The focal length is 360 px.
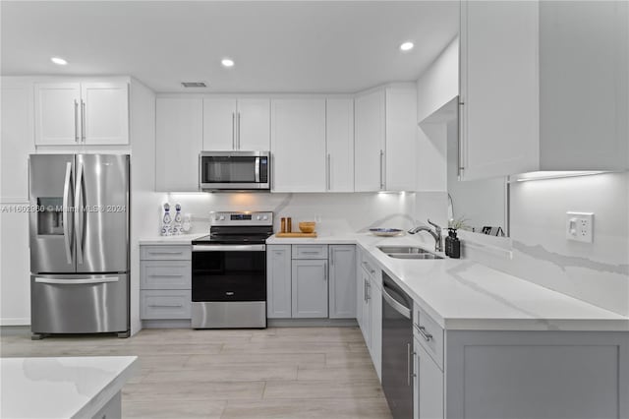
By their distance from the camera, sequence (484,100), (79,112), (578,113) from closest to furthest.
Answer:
(578,113), (484,100), (79,112)

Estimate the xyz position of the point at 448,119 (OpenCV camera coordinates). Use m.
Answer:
(1.24, -0.83, 3.30)

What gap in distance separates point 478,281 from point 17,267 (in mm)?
4021

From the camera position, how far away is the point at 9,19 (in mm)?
2379

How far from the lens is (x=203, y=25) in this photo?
2.42 meters

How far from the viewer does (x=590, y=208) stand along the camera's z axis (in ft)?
4.34

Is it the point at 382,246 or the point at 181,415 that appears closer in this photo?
the point at 181,415

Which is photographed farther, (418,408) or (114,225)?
(114,225)

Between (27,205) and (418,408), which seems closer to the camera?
(418,408)

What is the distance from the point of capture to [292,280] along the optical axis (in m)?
3.62

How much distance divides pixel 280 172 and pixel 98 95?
1885 mm

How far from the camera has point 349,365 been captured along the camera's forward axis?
276 centimetres

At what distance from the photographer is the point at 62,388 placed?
2.22 ft

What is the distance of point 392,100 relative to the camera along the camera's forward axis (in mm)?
3609

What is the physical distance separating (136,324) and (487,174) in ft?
11.3

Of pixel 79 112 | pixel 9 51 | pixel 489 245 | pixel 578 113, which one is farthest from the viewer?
pixel 79 112

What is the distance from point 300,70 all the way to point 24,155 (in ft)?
9.04

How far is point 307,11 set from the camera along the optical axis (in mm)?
2256

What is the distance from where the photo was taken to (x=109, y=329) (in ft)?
10.9

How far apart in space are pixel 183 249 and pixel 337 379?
6.53 ft

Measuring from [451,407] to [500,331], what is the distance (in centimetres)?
29

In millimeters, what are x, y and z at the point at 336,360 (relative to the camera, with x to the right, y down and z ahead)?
(176, 1202, 2844)

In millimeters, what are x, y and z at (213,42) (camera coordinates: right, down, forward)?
(-758, -1253, 2686)
